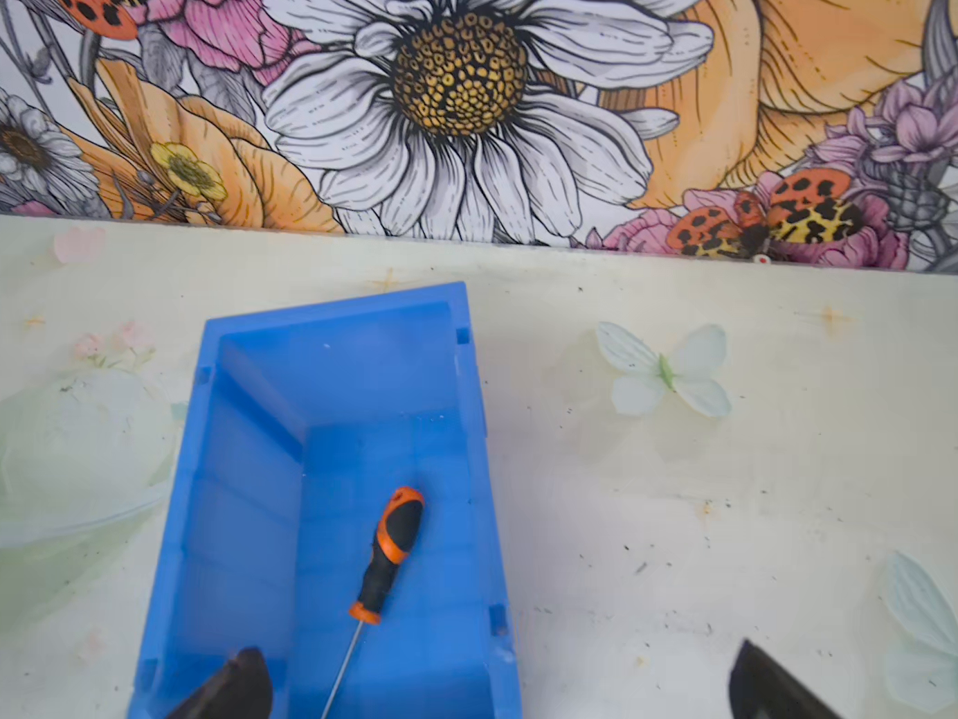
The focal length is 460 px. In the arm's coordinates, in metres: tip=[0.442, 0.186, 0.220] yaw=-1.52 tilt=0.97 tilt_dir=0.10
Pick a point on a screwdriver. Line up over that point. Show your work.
Screwdriver: at (397, 530)
Spot straight below the gripper: (512, 670)
Error right in the image ~ -0.075 m
Error up in the image ~ 0.074 m
Image right, in the arm's axes = (cos(yaw), sin(yaw)) = (cos(-1.52), sin(-1.52)) = (0.051, -0.999)
Image up, in the arm's axes = (-sin(yaw), cos(yaw)) = (0.999, 0.051)
Move = error right * image right + error up * image up = -0.075 * (0.051, -0.999) + 0.074 * (0.999, 0.051) = (0.070, 0.079) m
New position = tip + move = (0.442, 0.186) + (0.070, 0.079) = (0.512, 0.265) m
Distance to move = sqrt(0.070**2 + 0.079**2) = 0.106 m
Lined up before the move (within 0.02 m)? 0.106 >= 0.02, so no
